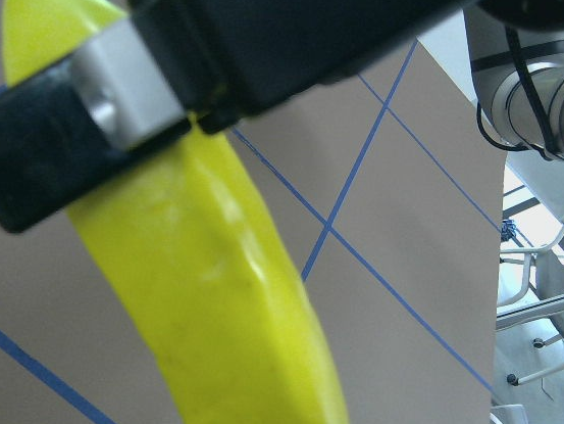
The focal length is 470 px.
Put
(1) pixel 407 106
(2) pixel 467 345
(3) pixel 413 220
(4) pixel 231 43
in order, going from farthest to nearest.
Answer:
(1) pixel 407 106
(3) pixel 413 220
(2) pixel 467 345
(4) pixel 231 43

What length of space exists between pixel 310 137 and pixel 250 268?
0.69 m

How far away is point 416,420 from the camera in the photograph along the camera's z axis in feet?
2.17

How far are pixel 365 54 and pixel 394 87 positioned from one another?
1048mm

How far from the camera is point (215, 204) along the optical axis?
97mm

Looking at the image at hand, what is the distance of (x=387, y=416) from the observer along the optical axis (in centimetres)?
62.8

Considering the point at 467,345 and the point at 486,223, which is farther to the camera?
the point at 486,223

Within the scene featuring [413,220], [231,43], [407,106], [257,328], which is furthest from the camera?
[407,106]

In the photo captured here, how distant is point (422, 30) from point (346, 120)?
2.709 ft

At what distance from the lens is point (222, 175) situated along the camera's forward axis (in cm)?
10.1

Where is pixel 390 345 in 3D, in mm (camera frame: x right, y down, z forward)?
(156, 193, 692)

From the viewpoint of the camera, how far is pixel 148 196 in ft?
0.31

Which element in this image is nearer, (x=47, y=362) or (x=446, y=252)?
(x=47, y=362)

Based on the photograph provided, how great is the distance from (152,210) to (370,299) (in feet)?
2.11

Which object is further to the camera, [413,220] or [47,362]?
[413,220]

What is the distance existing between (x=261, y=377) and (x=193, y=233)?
3.3 centimetres

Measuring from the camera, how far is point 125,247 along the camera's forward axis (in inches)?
3.77

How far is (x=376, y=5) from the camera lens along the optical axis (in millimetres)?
63

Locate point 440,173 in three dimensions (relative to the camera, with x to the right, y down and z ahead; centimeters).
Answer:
(34.0, -8.4, 102.9)

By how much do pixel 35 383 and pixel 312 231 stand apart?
0.41 m

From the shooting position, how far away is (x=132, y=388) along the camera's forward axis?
43.3cm

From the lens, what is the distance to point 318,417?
4.00 inches

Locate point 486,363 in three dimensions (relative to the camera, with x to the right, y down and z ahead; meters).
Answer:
(0.356, 0.263, 0.836)
